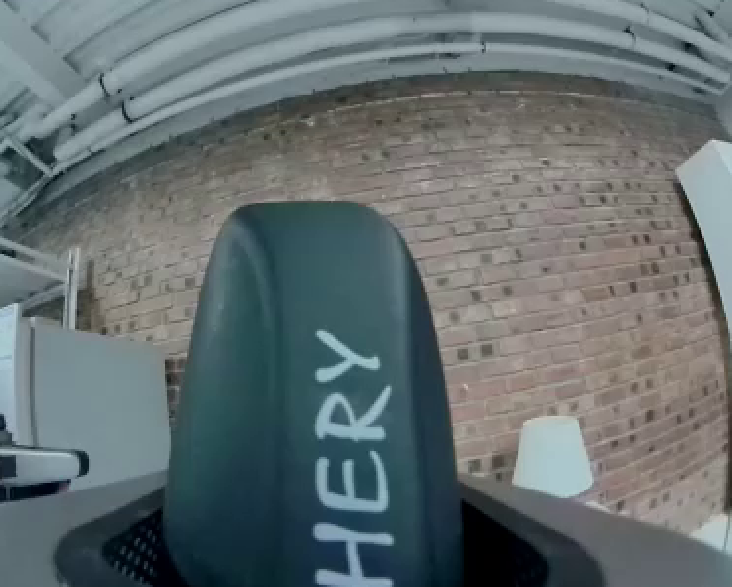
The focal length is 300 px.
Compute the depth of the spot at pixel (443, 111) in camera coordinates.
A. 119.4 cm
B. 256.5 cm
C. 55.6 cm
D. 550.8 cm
A. 119.4 cm

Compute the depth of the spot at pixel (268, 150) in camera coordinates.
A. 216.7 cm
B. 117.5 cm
B. 117.5 cm

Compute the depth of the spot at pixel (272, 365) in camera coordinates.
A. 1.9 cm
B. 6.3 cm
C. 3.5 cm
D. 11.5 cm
B. 6.3 cm

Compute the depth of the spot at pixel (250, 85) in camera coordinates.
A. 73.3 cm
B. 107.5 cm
B. 107.5 cm

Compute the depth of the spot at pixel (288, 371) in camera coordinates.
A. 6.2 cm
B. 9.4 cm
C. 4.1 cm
A. 6.2 cm

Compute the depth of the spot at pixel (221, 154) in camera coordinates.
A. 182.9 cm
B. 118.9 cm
B. 118.9 cm

